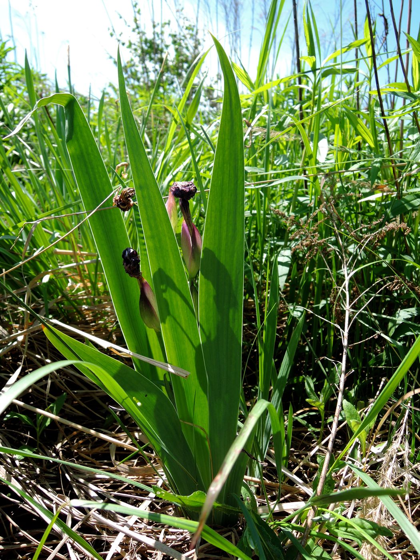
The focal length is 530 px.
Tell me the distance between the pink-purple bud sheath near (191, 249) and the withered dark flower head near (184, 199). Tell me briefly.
Approximately 39 millimetres.

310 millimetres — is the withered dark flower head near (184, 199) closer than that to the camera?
No

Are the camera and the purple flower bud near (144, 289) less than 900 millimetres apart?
Yes

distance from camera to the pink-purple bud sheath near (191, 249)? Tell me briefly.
Maybe 405 millimetres.

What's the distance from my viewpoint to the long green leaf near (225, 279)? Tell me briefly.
392 millimetres, roughly.

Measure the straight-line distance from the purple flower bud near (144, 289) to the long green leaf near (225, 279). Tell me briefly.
62 millimetres or so.

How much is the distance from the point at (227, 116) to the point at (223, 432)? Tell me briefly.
approx 231 millimetres

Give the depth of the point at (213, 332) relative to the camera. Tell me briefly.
Roughly 391 millimetres from the viewpoint.

